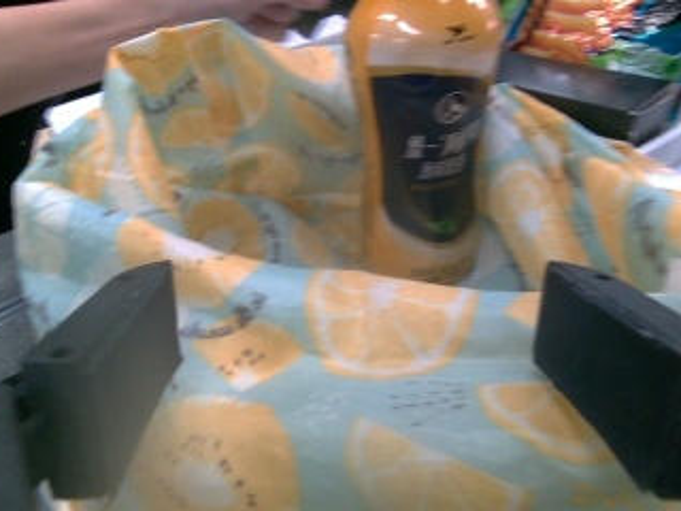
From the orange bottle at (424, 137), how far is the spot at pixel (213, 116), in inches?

4.0in

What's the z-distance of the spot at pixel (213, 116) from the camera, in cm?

21.9cm

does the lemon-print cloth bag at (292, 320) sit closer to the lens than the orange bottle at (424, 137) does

Yes

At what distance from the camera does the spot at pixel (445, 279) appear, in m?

0.228m

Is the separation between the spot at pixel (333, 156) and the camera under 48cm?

Yes

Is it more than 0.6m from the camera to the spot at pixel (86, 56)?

No

